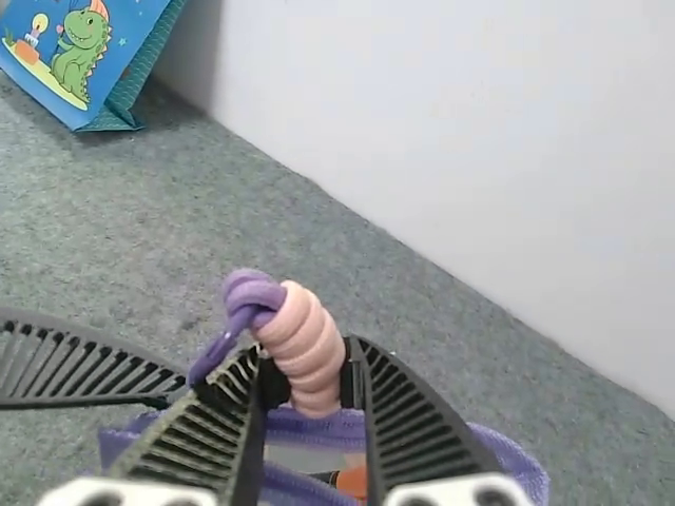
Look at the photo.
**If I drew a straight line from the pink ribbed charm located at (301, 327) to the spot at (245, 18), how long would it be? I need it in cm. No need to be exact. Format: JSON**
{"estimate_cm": 53}

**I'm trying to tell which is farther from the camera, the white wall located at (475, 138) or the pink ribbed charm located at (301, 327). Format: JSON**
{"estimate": "white wall"}

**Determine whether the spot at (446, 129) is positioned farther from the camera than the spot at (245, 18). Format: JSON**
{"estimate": false}

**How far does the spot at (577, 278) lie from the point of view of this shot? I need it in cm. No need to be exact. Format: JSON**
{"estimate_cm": 45}

